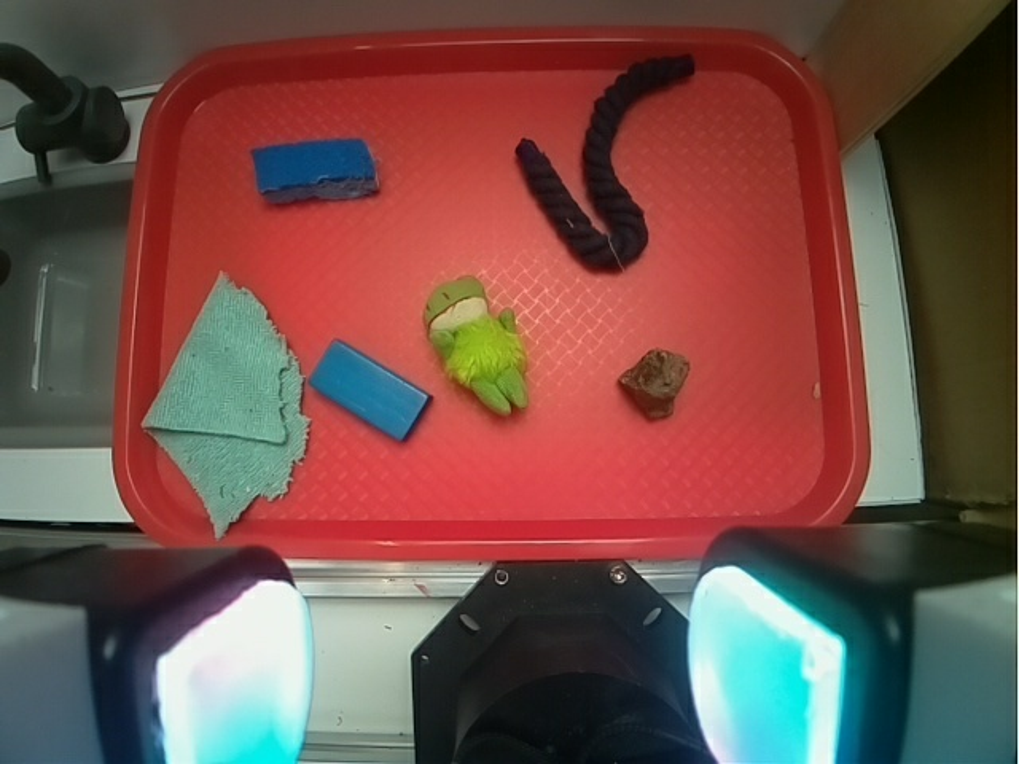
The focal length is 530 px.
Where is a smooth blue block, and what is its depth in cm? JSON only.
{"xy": [370, 390], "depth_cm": 30.7}
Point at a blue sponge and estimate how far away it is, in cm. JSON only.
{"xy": [317, 169], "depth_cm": 31.2}
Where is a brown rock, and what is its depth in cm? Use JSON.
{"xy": [653, 382], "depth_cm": 29.8}
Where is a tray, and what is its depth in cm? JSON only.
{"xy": [827, 287], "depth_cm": 30.7}
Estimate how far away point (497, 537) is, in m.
0.298
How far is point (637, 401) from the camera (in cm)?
30.6
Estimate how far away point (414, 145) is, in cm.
32.8
